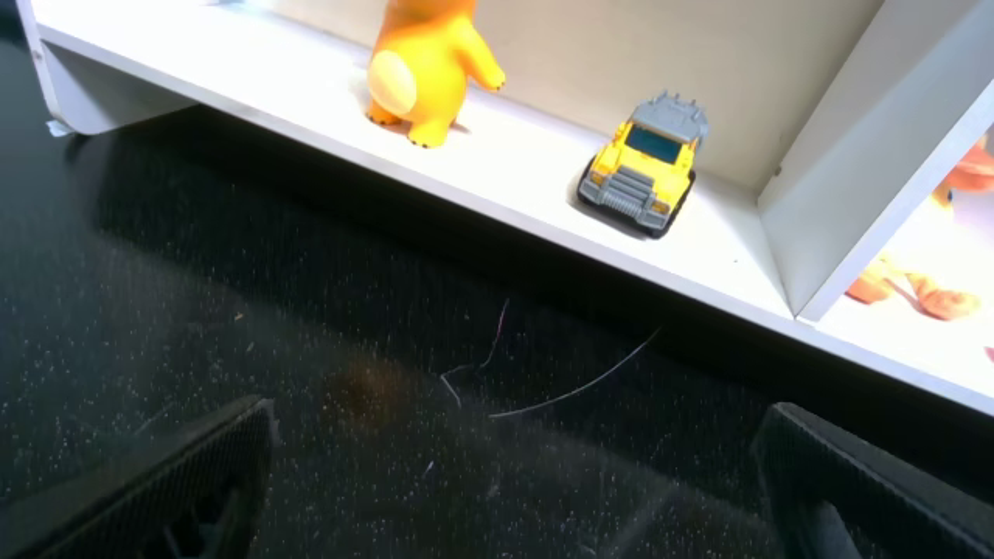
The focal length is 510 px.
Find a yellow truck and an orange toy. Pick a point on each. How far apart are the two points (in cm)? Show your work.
Yellow truck: pixel (648, 152), depth ≈ 29.7 cm
Orange toy: pixel (423, 62), depth ≈ 30.4 cm
Difference in the image plane ≈ 14.6 cm
Depth difference = 30.4 - 29.7 = 0.7 cm
Distance = √(difference in the image plane² + depth difference²) = √(14.6² + 0.7²) = 14.6 cm
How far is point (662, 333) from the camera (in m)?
0.399
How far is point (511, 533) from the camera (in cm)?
24.1
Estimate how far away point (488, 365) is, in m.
0.323
